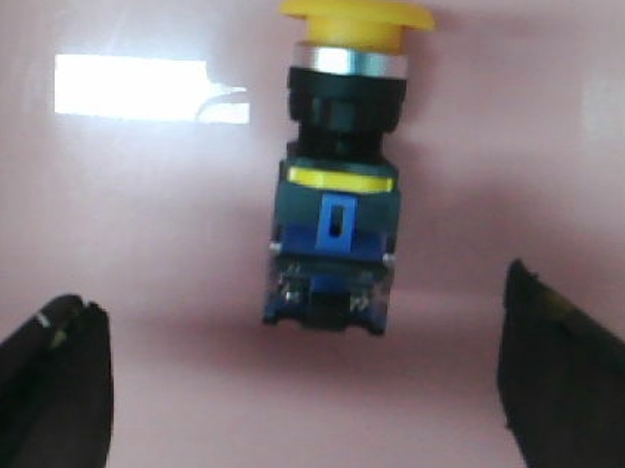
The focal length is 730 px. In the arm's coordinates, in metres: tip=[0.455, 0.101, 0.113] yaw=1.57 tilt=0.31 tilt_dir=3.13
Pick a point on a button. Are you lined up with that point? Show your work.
Button: at (339, 179)
Spot straight below the gripper: (302, 275)
Offset right in the image ≈ 0.009 m
Offset up in the image ≈ 0.022 m
Image right, in the arm's axes = (cos(yaw), sin(yaw)) = (cos(1.57), sin(1.57)) = (0.001, 1.000)
Image up, in the arm's axes = (-sin(yaw), cos(yaw)) = (-1.000, 0.001)
Move = offset right · image right + offset up · image up = 0.009 · (0.001, 1.000) + 0.022 · (-1.000, 0.001) = (-0.022, 0.009) m
Target = tip + move = (0.455, 0.101) + (-0.022, 0.009) = (0.433, 0.110) m
Distance to move = √((-0.022)² + 0.009²) = 0.024 m
Lined up (within 0.02 m)? 0.024 ≥ 0.02, so no
